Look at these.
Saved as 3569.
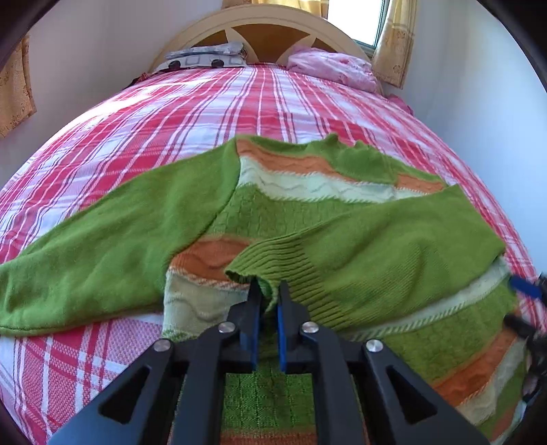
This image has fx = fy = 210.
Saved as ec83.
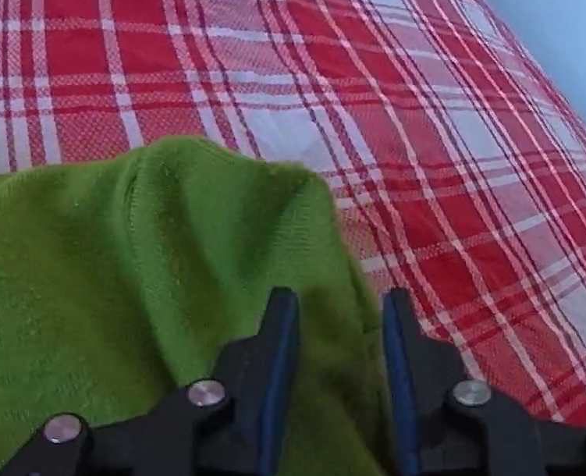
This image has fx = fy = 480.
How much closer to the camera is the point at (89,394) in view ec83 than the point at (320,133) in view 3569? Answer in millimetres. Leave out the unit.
176
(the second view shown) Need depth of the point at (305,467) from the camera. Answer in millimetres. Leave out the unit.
129
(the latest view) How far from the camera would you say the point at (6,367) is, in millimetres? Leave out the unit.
129
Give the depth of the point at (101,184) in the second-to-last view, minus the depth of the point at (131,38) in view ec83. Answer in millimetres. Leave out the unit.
-62
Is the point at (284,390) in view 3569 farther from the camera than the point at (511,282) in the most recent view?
no
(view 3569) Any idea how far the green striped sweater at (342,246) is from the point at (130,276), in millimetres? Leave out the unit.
152
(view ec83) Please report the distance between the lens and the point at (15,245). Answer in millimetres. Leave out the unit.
147
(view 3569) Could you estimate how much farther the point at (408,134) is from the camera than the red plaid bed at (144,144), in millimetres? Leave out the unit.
201
